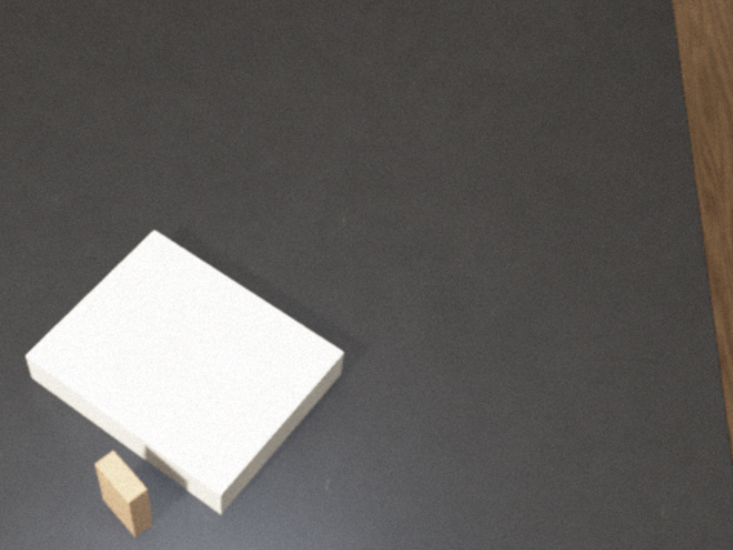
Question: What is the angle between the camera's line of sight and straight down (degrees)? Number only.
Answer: 36

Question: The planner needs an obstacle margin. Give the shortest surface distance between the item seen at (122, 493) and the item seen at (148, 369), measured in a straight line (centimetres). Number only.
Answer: 3

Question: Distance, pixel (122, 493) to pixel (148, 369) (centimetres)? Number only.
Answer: 13

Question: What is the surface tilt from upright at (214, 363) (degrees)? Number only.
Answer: 90

